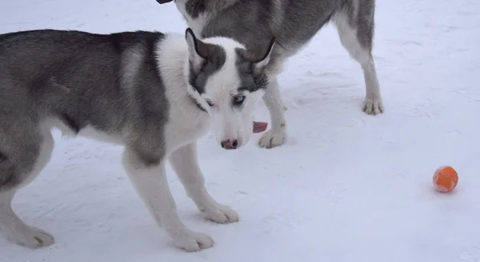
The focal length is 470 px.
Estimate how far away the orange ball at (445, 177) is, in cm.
344.1
